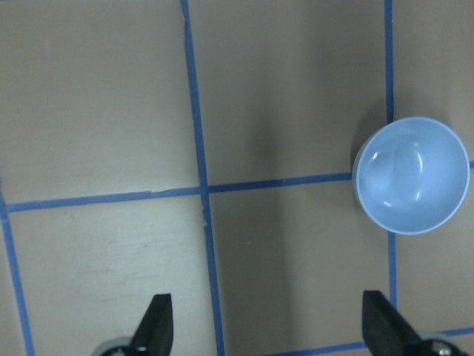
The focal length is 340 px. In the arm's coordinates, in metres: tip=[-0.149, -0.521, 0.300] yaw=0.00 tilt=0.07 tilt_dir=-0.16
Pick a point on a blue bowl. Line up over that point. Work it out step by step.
Blue bowl: pixel (410, 170)
Where the gripper would land: (232, 197)
Offset right in the picture: about 0.235 m
Offset up in the picture: about 0.034 m
Picture right, in the arm's axes = (cos(yaw), sin(yaw)) = (cos(0.00), sin(0.00)) = (1.000, 0.000)
Picture up, in the arm's axes = (-sin(yaw), cos(yaw)) = (0.000, 1.000)
Move = offset right * picture right + offset up * picture up = 0.235 * (1.000, 0.000) + 0.034 * (0.000, 1.000) = (0.235, 0.034) m
New position = tip + move = (-0.149, -0.521) + (0.235, 0.034) = (0.086, -0.487) m
Distance to move = sqrt(0.235^2 + 0.034^2) = 0.237 m
Lined up before the move (within 0.02 m)? 0.237 >= 0.02, so no
